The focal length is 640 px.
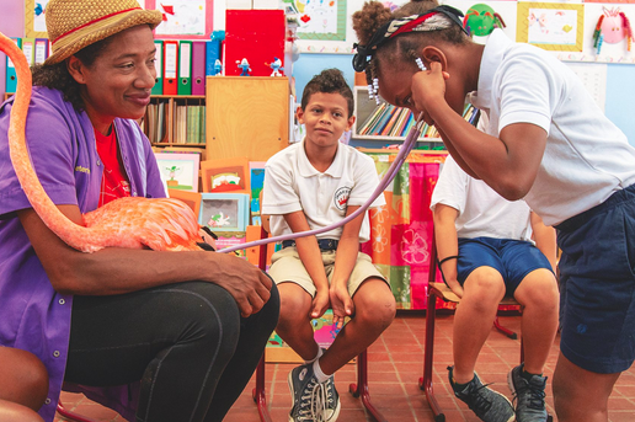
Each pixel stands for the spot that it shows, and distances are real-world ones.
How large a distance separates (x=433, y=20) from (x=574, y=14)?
3.96 metres

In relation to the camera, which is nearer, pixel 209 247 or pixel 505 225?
pixel 209 247

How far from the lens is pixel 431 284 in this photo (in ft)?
8.59

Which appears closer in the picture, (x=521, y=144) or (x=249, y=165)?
(x=521, y=144)

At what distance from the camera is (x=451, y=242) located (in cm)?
260

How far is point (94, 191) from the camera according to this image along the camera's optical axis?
1.46 m

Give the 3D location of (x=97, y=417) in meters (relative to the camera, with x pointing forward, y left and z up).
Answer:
(2.33, 0.81, -0.77)

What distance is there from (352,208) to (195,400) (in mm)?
1321

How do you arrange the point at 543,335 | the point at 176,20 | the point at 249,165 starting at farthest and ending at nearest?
the point at 176,20, the point at 249,165, the point at 543,335

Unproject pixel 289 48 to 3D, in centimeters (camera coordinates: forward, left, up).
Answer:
(418, 18, 105)

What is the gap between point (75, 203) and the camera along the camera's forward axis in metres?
1.33

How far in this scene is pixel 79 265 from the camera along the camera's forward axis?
128cm

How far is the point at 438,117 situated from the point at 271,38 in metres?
2.83

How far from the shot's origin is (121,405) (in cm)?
149

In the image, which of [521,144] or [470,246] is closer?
[521,144]

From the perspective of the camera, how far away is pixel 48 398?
4.24ft

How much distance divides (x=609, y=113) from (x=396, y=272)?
7.47 feet

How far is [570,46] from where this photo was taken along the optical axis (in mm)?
4854

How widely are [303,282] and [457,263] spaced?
0.69 meters

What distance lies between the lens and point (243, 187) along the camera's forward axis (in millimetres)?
3616

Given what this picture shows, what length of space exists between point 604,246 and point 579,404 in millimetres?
333

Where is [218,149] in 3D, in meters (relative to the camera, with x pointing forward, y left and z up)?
(3.82, 0.59, 0.36)

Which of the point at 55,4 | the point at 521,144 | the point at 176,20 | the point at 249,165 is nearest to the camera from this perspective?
the point at 521,144
